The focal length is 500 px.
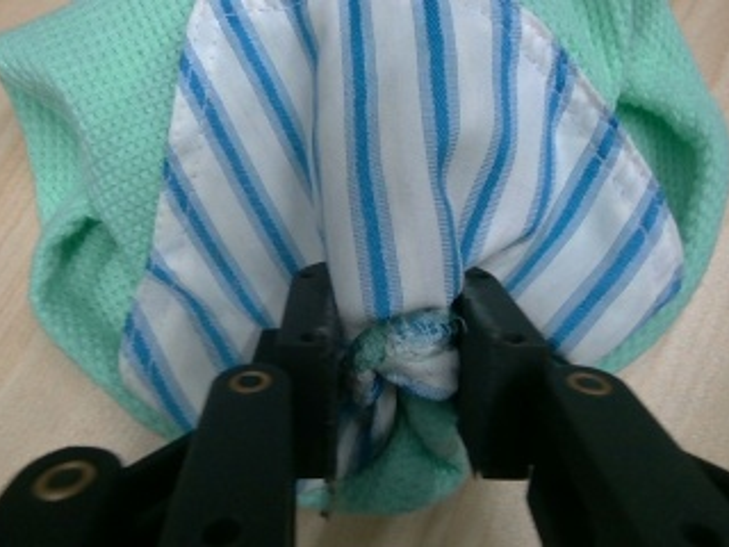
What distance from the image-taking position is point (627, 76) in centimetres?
10.1

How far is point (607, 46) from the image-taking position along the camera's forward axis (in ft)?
0.335

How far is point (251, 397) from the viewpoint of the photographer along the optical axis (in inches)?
2.56

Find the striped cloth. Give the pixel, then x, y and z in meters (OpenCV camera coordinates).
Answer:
(411, 172), at (0.008, -0.018, 0.086)

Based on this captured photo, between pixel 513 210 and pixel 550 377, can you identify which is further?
pixel 513 210

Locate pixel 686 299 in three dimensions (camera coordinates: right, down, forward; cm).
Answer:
(7.5, 0.6, 11.7)

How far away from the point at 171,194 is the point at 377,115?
43 mm

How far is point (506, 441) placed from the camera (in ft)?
0.242

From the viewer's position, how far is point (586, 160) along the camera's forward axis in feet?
0.313

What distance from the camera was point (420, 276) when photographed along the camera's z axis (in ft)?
0.281

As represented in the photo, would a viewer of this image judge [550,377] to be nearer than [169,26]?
Yes

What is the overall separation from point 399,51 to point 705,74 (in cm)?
9.6

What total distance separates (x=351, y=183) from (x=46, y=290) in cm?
6.3

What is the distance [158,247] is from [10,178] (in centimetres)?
6.4

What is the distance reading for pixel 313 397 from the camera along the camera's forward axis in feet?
0.237

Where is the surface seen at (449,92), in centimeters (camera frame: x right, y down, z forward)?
(1.5, -3.2, 8.8)

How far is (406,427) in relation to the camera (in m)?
0.093

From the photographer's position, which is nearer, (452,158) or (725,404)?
(452,158)
